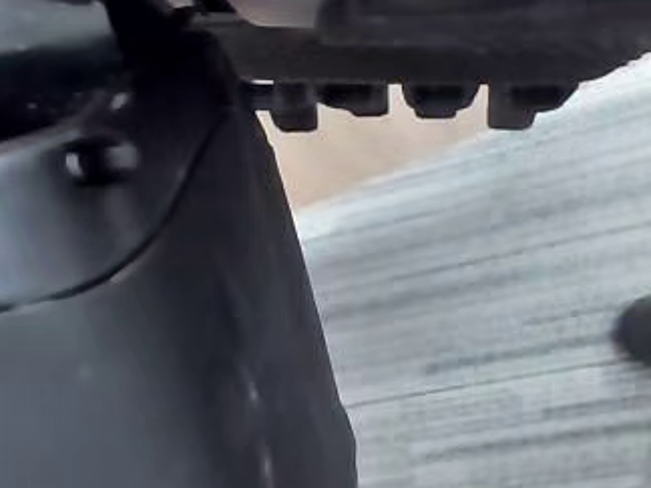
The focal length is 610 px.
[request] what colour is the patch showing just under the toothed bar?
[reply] It's a light beige.
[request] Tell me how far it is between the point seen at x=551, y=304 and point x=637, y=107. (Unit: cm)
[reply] My estimate is 21 cm.
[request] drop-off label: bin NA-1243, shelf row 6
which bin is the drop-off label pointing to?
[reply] The drop-off bin is NA-1243.
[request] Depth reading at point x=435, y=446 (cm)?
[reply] About 58 cm.
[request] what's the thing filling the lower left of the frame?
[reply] It's a smooth, dark casing with a curved seam, probably part of the gripper.
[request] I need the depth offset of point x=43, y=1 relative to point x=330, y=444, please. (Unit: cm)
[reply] About -3 cm.
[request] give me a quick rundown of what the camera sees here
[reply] Dark, smooth hardware fills the left side, and a dark bar with blocky teeth on its underside runs across the top. Behind them is a pale grey streaked surface with a beige patch near the top, and a dark rounded object is cut off at the right edge. The picture is fairly blurry.
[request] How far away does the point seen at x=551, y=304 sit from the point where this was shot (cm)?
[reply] 57 cm, roughly.
